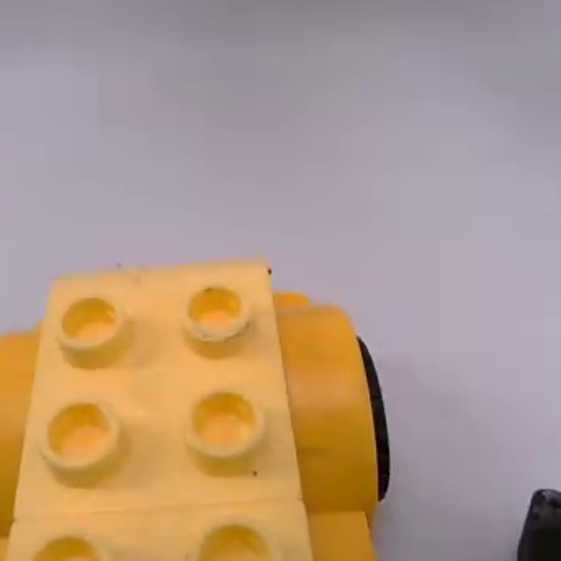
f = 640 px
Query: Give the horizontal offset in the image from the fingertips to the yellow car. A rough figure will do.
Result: 6 mm to the left.
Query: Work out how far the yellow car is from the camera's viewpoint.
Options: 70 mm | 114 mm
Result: 70 mm
